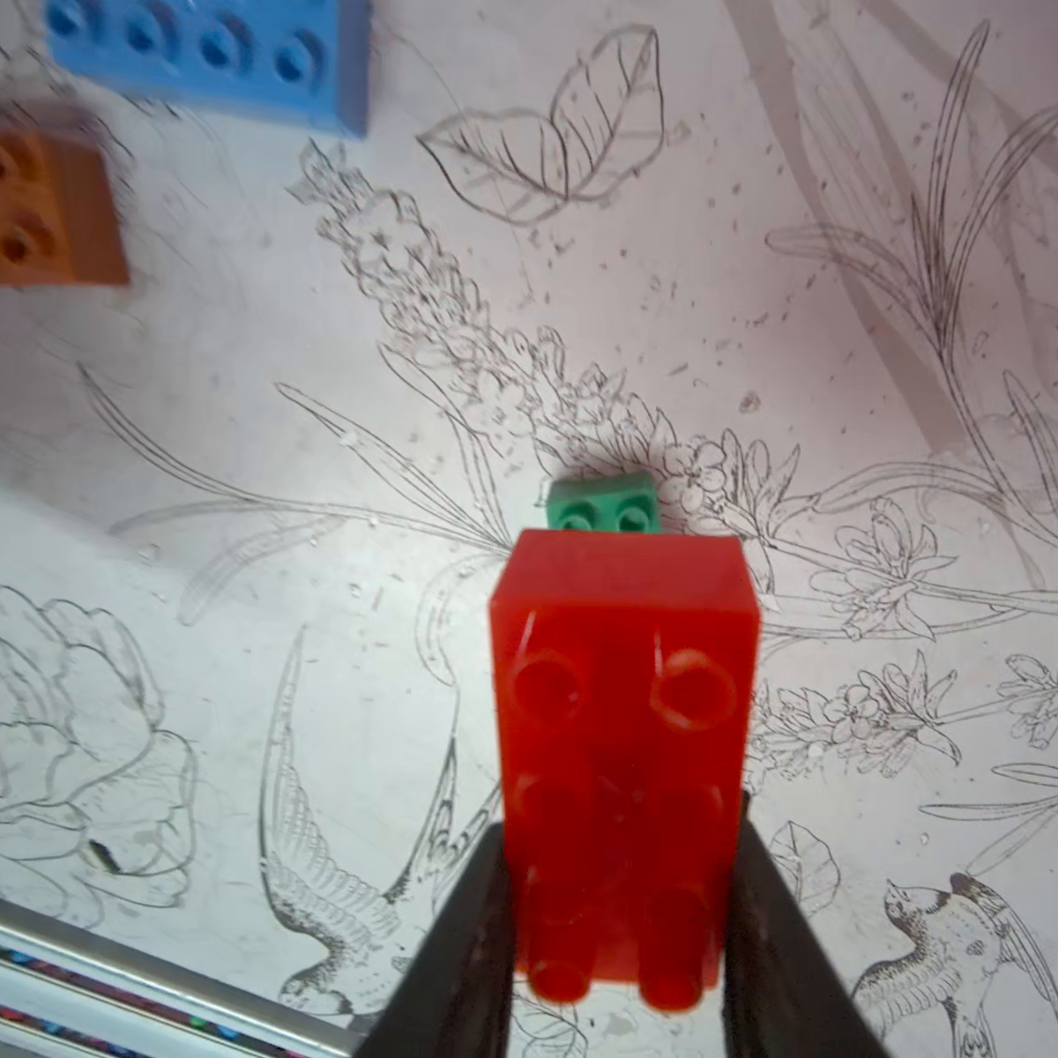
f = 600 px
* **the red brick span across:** 31 mm
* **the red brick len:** 60 mm
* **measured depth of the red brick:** 72 mm
